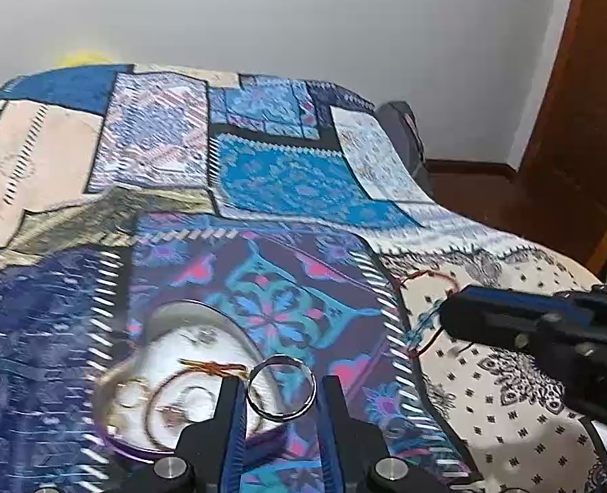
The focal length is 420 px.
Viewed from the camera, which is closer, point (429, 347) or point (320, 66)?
point (429, 347)

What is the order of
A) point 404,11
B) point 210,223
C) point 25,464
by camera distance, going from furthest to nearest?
point 404,11 > point 210,223 > point 25,464

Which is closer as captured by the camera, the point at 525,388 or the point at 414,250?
the point at 525,388

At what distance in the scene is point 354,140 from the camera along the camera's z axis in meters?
0.73

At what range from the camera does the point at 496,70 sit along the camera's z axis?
1746 mm

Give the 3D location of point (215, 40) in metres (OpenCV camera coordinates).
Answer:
(-0.294, -0.722, 1.288)

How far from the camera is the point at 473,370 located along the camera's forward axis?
0.962 feet

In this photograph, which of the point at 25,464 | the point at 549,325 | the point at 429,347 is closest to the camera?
the point at 549,325

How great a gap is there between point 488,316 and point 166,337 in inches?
6.83

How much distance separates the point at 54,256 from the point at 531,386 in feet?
1.24

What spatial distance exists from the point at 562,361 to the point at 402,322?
20.6 cm

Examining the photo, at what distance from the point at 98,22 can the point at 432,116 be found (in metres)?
1.44

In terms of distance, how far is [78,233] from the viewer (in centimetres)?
33.3

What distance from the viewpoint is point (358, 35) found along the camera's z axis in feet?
4.75

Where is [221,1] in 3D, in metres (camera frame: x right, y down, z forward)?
(-0.261, -0.840, 1.208)

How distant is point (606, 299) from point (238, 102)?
66.2 centimetres

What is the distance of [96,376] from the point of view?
0.22 metres

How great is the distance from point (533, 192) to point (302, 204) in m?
1.93

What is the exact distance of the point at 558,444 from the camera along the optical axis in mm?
217

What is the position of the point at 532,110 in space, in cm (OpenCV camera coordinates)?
(123.1, -75.4, 190.4)

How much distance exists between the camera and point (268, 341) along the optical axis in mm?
263

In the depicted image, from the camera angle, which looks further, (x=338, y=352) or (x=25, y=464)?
(x=338, y=352)

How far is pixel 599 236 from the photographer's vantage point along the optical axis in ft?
5.13
